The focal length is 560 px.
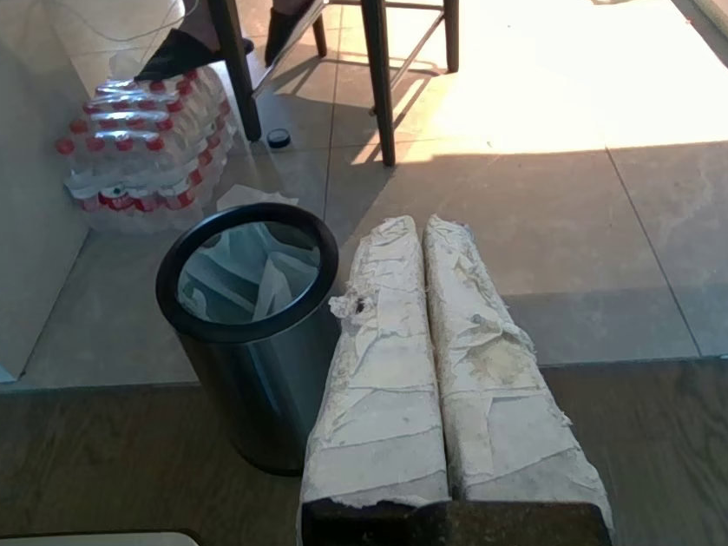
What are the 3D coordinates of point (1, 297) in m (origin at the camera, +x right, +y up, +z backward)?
(-0.600, -0.040, -0.927)

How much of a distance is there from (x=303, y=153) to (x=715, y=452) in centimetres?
97.6

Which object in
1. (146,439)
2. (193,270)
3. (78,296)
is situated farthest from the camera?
(78,296)

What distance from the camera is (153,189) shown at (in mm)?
1084

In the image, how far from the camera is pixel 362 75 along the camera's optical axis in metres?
1.50

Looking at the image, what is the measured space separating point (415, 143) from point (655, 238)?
546 mm

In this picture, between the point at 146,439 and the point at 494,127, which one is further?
the point at 494,127

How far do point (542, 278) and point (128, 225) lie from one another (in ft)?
2.70

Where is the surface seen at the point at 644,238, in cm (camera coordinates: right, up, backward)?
(51.4, 6.4, -101.6)

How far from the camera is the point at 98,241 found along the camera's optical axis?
117.0 cm

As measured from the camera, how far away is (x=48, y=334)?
3.353 feet

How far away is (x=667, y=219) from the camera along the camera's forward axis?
1039 millimetres

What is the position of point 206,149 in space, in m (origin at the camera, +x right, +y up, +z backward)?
(-0.336, 0.262, -1.189)

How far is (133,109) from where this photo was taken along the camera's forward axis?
1.11 m

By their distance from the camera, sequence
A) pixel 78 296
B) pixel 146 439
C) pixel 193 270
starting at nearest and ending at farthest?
1. pixel 193 270
2. pixel 146 439
3. pixel 78 296

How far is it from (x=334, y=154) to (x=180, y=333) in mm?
781

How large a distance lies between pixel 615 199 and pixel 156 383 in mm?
912

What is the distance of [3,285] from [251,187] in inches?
19.98

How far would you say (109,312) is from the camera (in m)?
1.04

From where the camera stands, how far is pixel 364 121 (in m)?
1.36

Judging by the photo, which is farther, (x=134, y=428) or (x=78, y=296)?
(x=78, y=296)

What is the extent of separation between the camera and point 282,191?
1216mm

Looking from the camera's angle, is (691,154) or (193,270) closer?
(193,270)
